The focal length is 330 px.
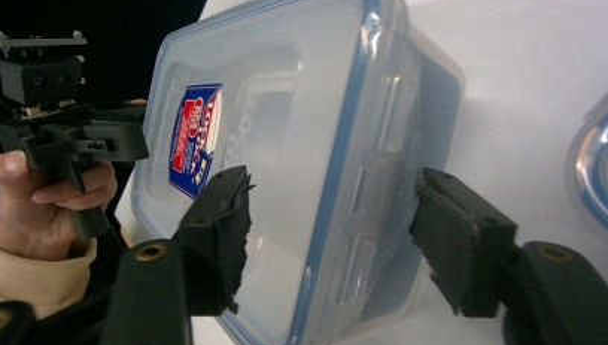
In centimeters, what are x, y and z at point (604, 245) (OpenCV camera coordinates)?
(9.4, 2.3, 10.0)

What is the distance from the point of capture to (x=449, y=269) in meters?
0.076

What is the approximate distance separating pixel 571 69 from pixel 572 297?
107mm

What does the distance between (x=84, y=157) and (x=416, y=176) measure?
0.218m

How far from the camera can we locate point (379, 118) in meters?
0.091

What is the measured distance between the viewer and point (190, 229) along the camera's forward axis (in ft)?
0.229

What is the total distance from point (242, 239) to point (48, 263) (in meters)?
0.303

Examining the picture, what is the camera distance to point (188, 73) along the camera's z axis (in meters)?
0.197

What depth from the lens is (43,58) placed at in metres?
0.242

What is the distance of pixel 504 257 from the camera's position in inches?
2.63

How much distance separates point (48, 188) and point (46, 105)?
0.064 metres

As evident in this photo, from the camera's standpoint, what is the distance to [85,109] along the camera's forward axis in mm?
254

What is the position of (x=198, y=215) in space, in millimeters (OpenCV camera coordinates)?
(-24, 10, 73)

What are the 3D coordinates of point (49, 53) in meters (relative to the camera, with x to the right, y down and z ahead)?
(-0.194, -0.091, 0.246)

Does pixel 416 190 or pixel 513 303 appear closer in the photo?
pixel 513 303

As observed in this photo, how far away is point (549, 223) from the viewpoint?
0.365 feet

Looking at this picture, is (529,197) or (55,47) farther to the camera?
(55,47)

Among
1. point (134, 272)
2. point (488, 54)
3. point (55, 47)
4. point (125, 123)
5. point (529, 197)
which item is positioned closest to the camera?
point (134, 272)

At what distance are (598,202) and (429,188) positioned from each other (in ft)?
0.110

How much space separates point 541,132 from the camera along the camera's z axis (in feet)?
0.398

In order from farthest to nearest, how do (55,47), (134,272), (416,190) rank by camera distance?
(55,47) > (416,190) > (134,272)

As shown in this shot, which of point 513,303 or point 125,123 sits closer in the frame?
point 513,303

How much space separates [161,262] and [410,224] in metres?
0.066
